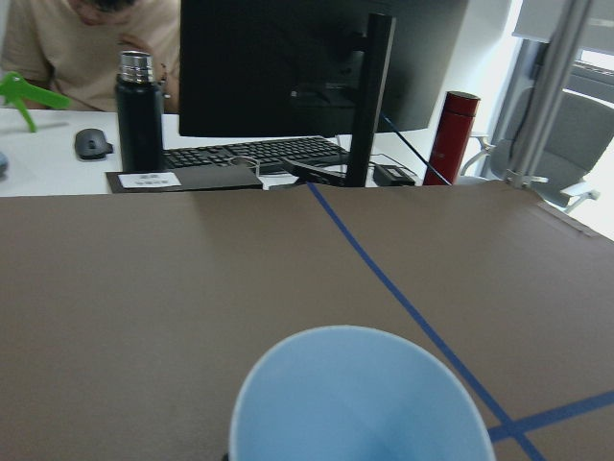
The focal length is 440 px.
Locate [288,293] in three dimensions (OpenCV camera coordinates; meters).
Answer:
(-0.018, 0.062, 0.428)

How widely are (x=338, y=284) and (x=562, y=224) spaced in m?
0.427

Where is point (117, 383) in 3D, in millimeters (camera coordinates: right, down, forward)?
(-133, 108, 309)

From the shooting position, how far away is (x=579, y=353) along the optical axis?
41.0 cm

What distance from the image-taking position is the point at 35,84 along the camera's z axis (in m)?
1.081

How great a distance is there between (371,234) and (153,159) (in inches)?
14.36

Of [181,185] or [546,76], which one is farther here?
[546,76]

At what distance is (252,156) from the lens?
2.920ft

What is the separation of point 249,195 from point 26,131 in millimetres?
638

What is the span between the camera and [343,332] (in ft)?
0.607

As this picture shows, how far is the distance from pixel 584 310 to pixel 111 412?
0.467 m

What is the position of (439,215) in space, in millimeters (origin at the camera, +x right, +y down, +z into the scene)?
(191, -19, 639)

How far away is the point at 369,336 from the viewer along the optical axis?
0.610 ft

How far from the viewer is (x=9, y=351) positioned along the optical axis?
1.049 ft

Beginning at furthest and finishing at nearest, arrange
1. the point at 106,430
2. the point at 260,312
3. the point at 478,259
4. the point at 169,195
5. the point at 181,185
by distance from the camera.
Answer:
the point at 181,185 → the point at 169,195 → the point at 478,259 → the point at 260,312 → the point at 106,430

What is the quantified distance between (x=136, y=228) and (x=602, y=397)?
474 mm

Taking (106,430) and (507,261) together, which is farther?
(507,261)

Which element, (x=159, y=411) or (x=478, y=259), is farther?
(x=478, y=259)

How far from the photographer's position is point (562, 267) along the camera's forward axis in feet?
1.815

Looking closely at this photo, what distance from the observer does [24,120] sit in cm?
97.9

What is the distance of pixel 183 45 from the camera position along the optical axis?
1.884ft

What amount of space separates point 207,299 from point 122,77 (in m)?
0.402

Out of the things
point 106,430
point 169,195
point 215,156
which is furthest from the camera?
point 215,156
